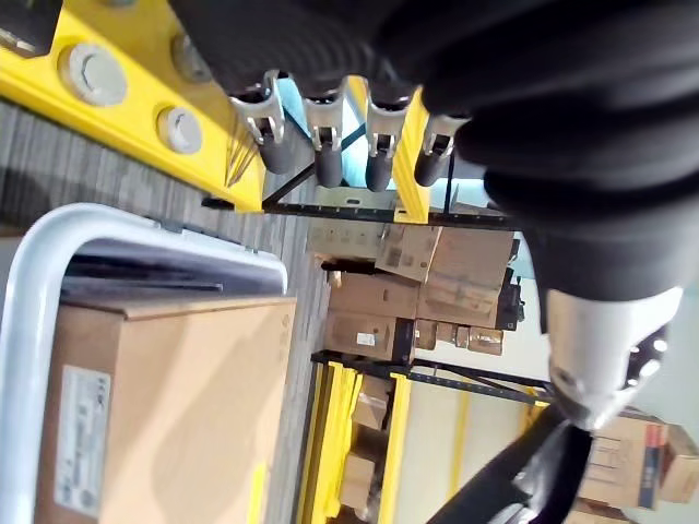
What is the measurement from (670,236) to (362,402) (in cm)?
193.0

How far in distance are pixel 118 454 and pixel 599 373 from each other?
318 mm

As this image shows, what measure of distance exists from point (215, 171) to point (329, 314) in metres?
1.29

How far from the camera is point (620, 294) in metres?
0.07

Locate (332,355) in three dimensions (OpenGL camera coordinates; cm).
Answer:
(-13.9, -42.5, -194.2)

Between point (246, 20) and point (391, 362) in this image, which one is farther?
point (391, 362)

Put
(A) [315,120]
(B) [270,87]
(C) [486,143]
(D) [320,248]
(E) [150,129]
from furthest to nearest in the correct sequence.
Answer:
(D) [320,248], (E) [150,129], (A) [315,120], (B) [270,87], (C) [486,143]

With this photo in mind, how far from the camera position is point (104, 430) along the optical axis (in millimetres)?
251

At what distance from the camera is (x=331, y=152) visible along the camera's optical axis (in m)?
0.16

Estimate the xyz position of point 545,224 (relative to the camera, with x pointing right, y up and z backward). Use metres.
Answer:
(0.035, 0.011, -0.063)

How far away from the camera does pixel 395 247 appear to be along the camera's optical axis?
1489mm

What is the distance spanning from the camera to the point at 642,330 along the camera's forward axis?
0.274 feet

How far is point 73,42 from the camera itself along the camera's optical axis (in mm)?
470

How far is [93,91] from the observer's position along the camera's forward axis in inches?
19.12

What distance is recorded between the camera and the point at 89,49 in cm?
48.3

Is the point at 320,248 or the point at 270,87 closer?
the point at 270,87

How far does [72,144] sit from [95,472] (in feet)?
2.30

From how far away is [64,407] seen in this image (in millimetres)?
258

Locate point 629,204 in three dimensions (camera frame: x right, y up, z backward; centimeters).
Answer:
(4.2, 1.2, -5.3)

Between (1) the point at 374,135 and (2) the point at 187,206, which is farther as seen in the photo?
(2) the point at 187,206

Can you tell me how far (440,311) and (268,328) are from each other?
3.862 feet

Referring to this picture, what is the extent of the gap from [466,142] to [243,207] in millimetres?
922

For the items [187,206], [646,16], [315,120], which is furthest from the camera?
[187,206]
